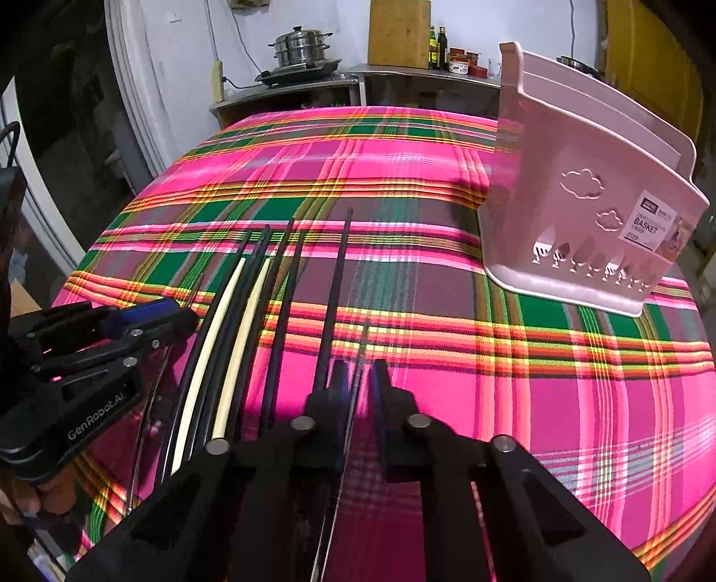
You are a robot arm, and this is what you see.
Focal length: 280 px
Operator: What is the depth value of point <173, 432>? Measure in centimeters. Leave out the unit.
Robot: 11.1
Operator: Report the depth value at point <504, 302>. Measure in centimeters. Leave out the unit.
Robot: 14.4
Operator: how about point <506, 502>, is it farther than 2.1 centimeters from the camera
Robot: yes
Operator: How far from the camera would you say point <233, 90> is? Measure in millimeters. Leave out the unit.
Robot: 1041
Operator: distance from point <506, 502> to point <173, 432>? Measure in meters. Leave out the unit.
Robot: 0.151
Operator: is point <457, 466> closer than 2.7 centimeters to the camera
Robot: no
